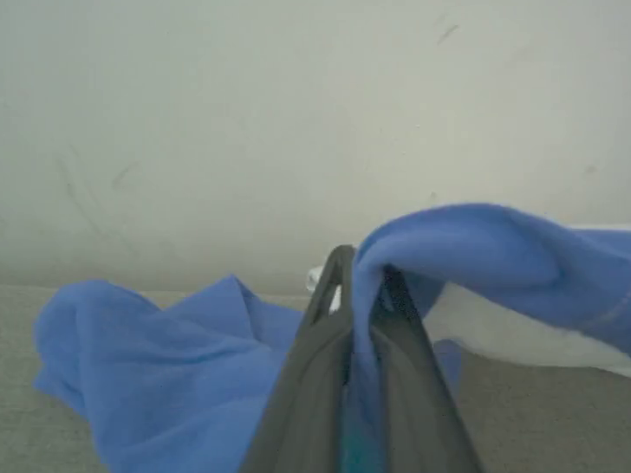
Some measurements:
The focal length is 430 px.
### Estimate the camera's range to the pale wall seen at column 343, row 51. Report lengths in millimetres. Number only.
259

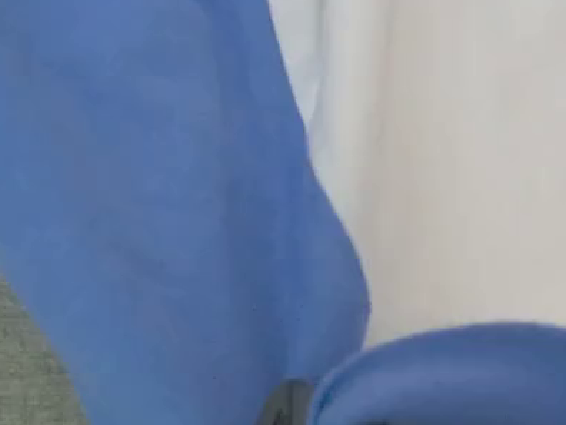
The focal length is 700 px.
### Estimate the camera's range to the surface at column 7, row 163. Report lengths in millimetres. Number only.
144

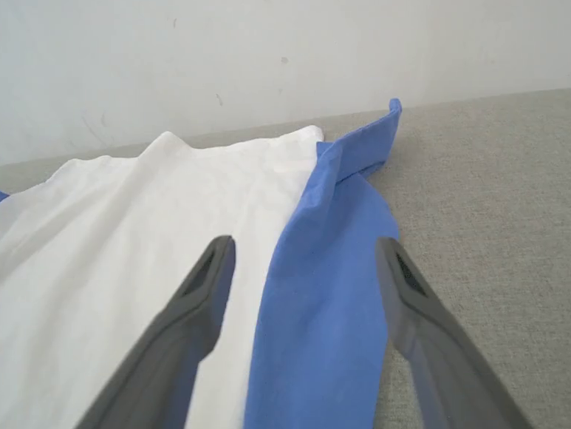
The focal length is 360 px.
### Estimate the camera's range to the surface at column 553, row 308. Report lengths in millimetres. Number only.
203

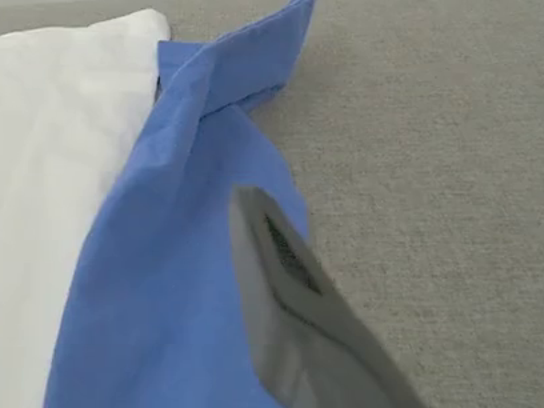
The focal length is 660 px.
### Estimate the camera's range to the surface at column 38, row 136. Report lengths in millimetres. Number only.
309

